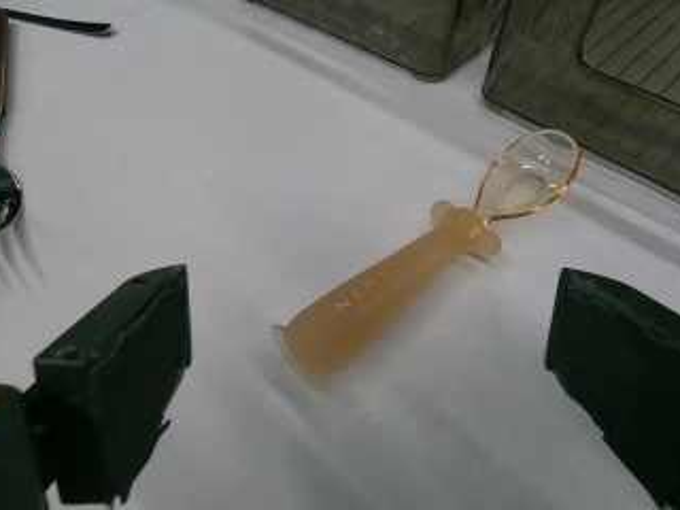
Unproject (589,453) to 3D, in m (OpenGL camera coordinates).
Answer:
(0.064, -0.051, -0.120)

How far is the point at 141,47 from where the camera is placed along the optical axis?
0.25 m

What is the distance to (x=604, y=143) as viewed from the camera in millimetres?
183

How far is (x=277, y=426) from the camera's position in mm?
123

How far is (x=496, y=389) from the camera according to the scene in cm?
13.1

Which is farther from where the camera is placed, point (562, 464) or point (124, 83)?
point (124, 83)

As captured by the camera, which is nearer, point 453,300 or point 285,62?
point 453,300

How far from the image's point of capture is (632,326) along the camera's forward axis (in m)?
0.07

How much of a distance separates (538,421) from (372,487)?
0.157ft

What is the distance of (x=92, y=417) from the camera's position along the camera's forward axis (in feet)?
0.20

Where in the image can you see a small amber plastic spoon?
(404, 281)

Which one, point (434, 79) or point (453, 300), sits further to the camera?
point (434, 79)

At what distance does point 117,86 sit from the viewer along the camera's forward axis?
0.23 meters

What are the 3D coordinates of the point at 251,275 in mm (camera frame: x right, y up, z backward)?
(-30, -7, -154)

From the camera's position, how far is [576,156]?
0.17 m

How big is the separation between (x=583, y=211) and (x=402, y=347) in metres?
0.09

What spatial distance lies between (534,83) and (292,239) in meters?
0.12

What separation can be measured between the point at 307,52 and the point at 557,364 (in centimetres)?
20.3
